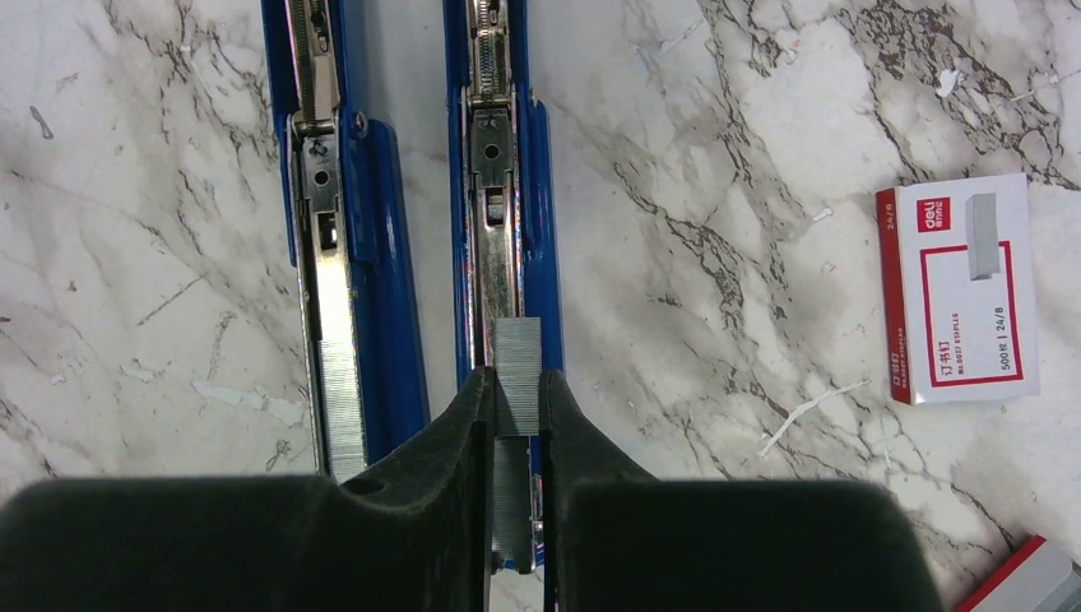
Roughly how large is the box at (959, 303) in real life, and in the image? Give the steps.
Actual size ~ 6.7 cm
Endpoints: (950, 181), (967, 399)
Size in pixels = sqrt((967 - 950)**2 + (399 - 181)**2) = 219 px
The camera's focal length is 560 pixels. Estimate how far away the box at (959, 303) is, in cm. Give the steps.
Depth = focal length * actual size / size in pixels = 560 * 6.7 / 219 = 17.1 cm
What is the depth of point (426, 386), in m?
0.187
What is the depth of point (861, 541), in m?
0.031
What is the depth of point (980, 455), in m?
0.180
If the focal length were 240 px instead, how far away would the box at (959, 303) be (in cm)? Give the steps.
Depth = focal length * actual size / size in pixels = 240 * 6.7 / 219 = 7.3 cm
